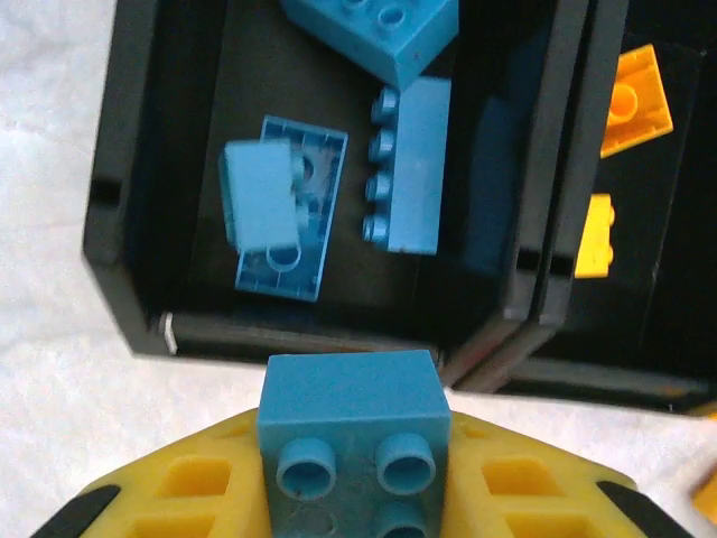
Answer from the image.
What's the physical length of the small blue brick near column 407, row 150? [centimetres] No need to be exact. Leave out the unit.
6
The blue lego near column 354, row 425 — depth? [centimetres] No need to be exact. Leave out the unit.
7
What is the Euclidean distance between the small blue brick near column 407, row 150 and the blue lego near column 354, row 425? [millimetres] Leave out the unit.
118
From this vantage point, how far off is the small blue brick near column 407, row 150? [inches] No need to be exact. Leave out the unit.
6
